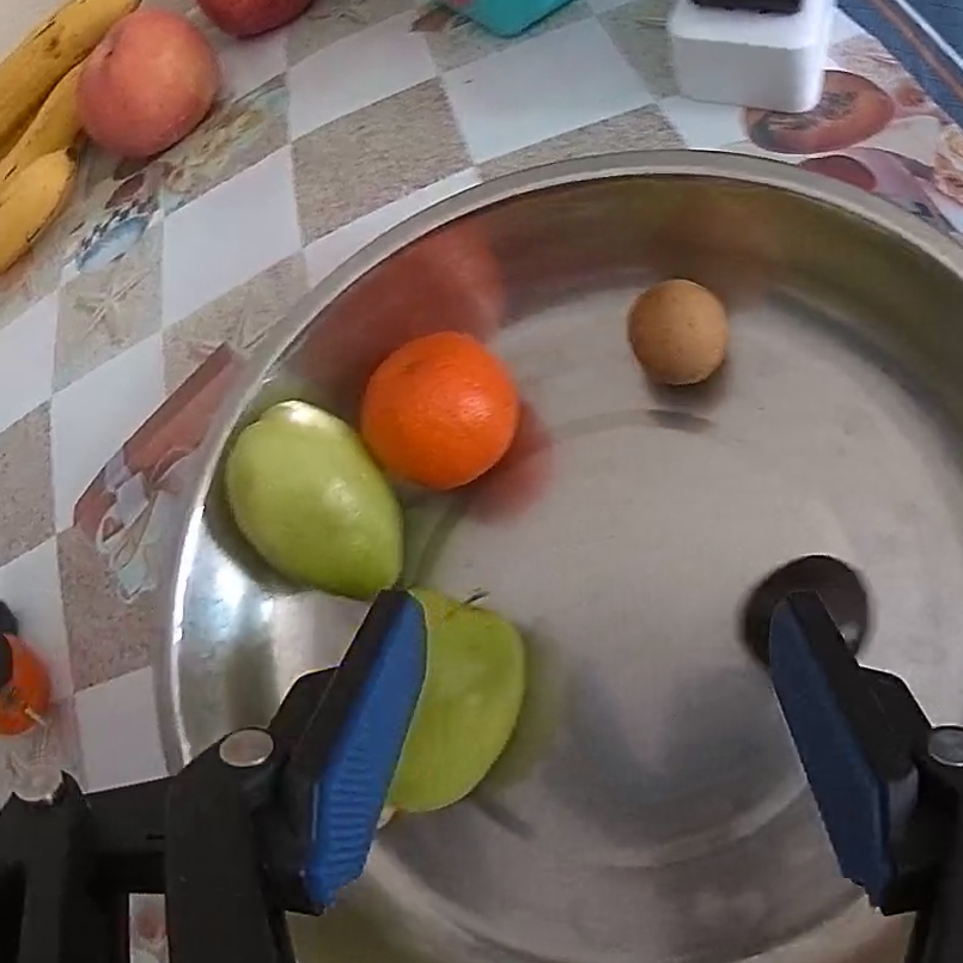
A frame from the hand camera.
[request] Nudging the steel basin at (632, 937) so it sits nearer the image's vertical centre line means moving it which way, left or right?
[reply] left
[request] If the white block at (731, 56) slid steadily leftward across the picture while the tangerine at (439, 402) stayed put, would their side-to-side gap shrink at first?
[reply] yes
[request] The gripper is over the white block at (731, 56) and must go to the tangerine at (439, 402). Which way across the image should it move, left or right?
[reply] left
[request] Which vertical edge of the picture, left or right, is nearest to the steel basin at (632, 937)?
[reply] right
